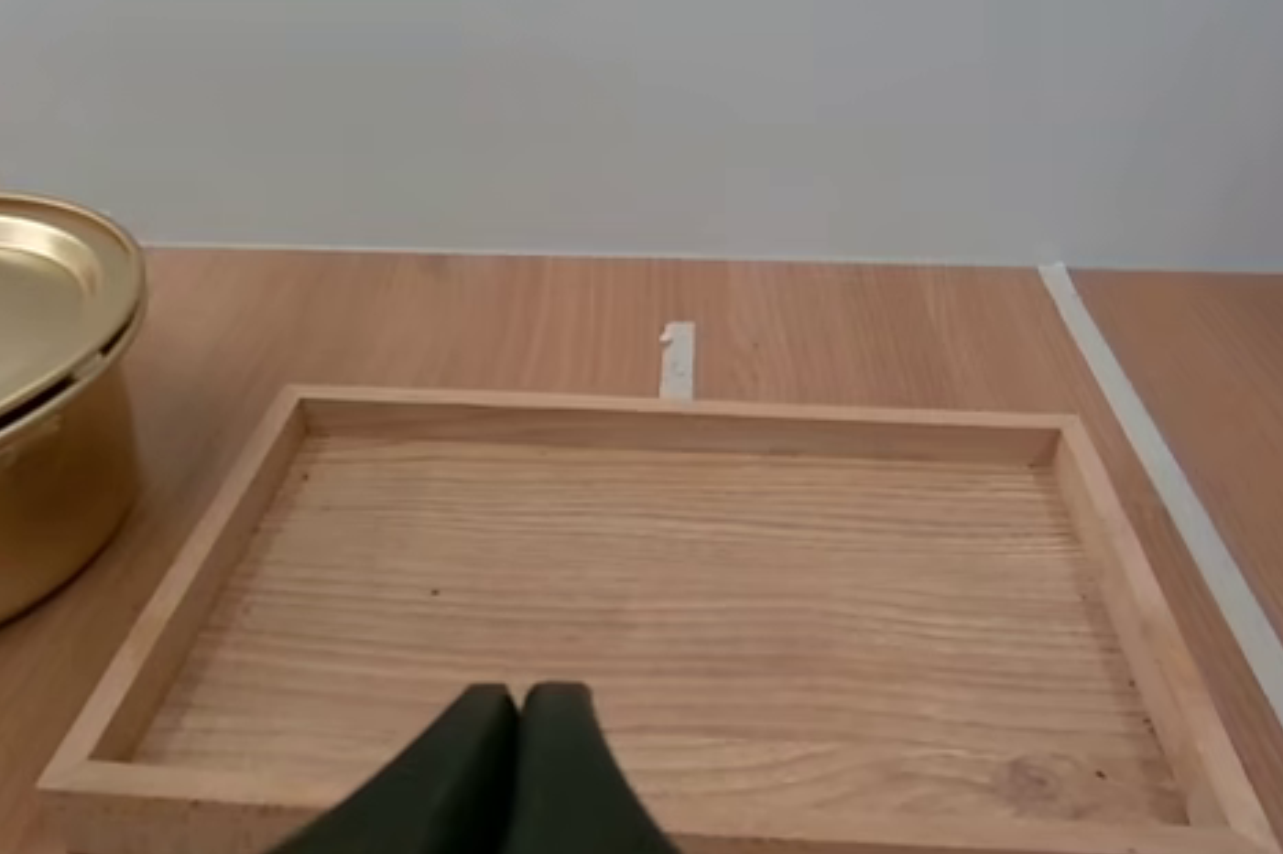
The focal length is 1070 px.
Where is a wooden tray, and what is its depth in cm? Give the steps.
Position in the image: (877, 649)
Edges: (141, 619), (1195, 675)
Apparent span = √((1195 − 141)² + (675 − 619)²) = 1055 px
Physical span ≈ 25.9 cm
Depth = focal length × physical span ÷ apparent span = 1070 × 25.9 ÷ 1055 = 26.3 cm
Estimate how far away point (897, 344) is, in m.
0.421
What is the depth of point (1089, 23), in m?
0.413
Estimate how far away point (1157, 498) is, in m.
0.344
